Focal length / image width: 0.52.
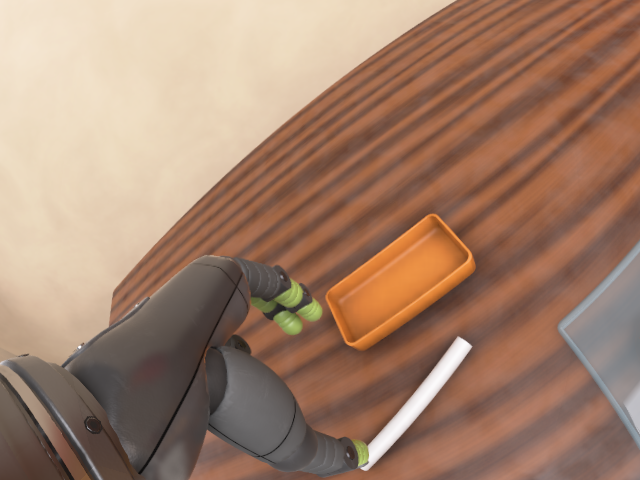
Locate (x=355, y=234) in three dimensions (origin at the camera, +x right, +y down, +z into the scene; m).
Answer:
(0.049, -0.008, 0.452)

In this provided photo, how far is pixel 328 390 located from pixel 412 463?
0.424ft

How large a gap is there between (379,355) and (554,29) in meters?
0.64

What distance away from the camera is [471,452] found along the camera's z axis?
23.5 cm

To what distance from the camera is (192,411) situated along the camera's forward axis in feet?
0.23

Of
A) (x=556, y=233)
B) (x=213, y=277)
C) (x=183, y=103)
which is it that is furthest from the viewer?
(x=183, y=103)

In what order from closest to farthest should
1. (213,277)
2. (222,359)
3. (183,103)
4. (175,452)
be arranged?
(175,452)
(222,359)
(213,277)
(183,103)

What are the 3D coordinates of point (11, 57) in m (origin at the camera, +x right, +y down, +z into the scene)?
(-1.051, -0.622, 0.652)

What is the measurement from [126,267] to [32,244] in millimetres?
487

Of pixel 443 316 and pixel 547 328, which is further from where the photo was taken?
pixel 443 316

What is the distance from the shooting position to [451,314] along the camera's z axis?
0.32 metres

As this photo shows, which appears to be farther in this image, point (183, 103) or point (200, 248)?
point (183, 103)

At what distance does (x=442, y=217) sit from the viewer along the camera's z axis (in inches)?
15.15

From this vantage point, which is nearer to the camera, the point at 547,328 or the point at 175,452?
the point at 175,452

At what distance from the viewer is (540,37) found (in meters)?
0.43

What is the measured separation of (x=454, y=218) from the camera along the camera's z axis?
37.4cm

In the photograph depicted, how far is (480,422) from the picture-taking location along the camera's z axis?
246 millimetres

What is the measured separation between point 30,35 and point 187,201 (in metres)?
0.92

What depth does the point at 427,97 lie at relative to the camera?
1.689ft

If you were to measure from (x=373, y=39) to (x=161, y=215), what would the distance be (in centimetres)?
110.4

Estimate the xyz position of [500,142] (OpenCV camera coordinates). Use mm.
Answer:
(241, -130, 385)

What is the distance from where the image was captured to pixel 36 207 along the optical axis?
1021 mm

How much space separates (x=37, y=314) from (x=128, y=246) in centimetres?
80.2
